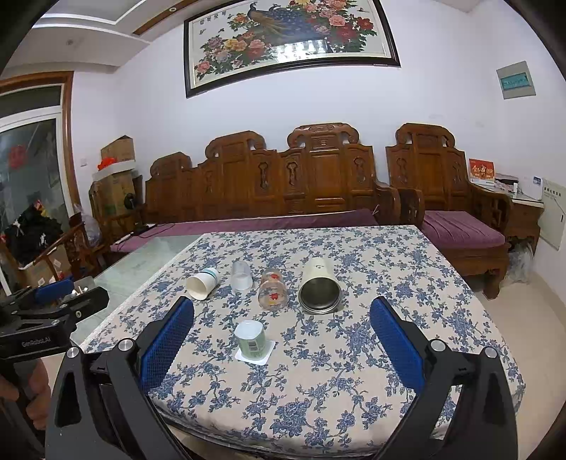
distance camera the surface at (108, 137)
(in m) Answer: 1.89 m.
Distance between the surface at (159, 116) and the surface at (432, 338) please
(in m) Answer: 2.46 m.
Please give distance of the surface at (195, 237) from the surface at (325, 224). (in m) Answer: 0.75 m.
Please report how much more distance separates the camera from the surface at (159, 116) than from the surface at (195, 237). (in m) Answer: 0.65 m.
Which is closest to the camera between the surface at (432, 338) and the surface at (325, 224)? Answer: The surface at (432, 338).
depth from camera for the surface at (104, 248)
(in m) Answer: 1.51 m.
